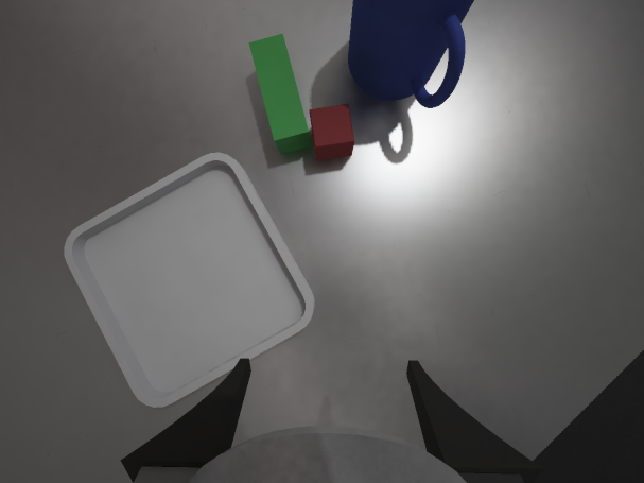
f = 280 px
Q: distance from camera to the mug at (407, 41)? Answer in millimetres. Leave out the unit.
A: 199
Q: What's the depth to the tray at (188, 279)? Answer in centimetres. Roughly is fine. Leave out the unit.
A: 27
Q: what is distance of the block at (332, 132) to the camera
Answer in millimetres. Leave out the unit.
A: 238
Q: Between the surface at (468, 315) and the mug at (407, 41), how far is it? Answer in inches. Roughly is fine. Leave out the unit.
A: 9
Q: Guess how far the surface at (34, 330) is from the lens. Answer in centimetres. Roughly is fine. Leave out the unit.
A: 27
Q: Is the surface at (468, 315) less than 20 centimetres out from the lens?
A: no
